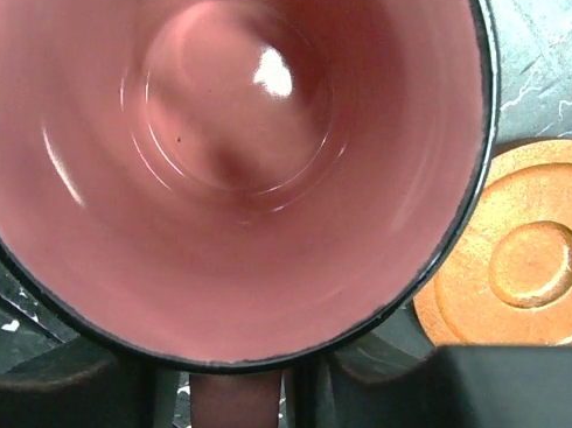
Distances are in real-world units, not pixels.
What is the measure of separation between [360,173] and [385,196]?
0.043 ft

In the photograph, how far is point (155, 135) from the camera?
4.81 inches

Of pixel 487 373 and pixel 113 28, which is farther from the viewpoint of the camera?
pixel 113 28

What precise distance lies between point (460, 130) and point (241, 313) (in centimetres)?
5.0

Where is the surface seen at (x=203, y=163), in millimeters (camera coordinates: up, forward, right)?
(14, 128, -23)

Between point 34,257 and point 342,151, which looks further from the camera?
point 342,151

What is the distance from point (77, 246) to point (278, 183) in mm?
61

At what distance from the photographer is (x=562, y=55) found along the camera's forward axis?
0.613ft

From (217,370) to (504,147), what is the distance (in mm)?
164

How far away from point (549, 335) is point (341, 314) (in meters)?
0.173

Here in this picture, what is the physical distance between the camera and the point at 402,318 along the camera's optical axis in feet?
0.698

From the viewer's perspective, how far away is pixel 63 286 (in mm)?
76

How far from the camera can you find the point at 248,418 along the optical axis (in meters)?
0.100

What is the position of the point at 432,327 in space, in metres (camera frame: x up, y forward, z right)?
(-0.050, 0.203, 0.064)

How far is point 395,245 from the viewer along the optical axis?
0.083 meters

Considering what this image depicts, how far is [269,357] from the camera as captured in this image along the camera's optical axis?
0.077 meters

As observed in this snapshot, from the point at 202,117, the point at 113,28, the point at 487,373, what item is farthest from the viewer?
the point at 202,117

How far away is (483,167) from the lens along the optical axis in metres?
0.077

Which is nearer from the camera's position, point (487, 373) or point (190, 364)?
point (487, 373)

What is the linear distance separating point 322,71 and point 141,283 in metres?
0.071

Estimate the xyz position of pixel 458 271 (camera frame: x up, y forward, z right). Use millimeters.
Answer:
(-25, 200, 74)

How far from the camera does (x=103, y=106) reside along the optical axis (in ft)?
0.340

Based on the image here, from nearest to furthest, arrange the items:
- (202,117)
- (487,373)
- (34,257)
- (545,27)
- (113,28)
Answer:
(487,373) → (34,257) → (113,28) → (202,117) → (545,27)
